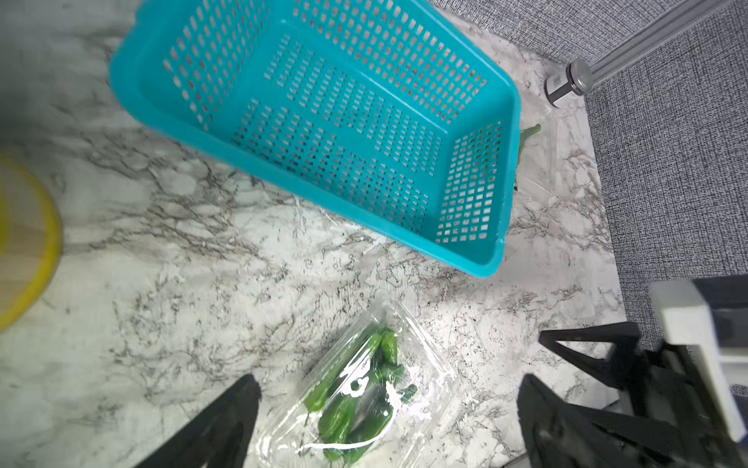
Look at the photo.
[request] if the hand moves 7.3 inches straight ahead, does it still fall short of the teal basket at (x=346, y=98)
[reply] yes
[request] Along the viewing direction, how far away is the container at (x=289, y=445) in inches? Digits only.
[reply] 10.3
[request] How much farther forward along the approach axis is the pepper at (x=375, y=421) than the fingertips in inches? Digits only.
[reply] 4.0
[request] what correction lines the end effector up with the pepper at (x=375, y=421)? horizontal and vertical
Report lengths in inches.
[reply] 0.2 to the left, 7.8 down
[request] The container at (x=289, y=445) on the left side of the tool?
[reply] yes
[request] The teal basket relative to the end effector axis, up/down, as seen from the wrist camera in inches?
[reply] 3.4 up
